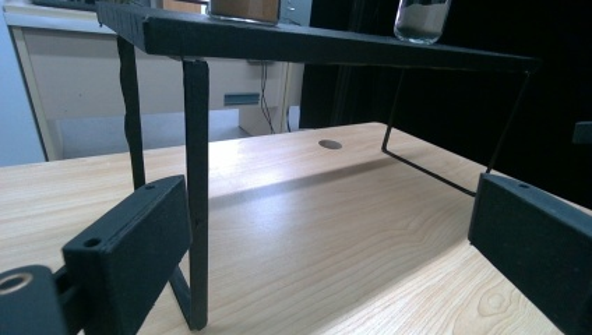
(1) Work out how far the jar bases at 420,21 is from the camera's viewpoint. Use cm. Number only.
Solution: 35.5
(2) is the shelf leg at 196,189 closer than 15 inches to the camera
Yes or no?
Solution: Yes
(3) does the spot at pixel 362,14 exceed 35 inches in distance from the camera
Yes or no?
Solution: Yes
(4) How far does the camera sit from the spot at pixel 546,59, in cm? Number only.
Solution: 98.6
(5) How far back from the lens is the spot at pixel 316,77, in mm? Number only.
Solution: 1804
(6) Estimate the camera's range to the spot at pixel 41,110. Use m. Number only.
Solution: 1.290
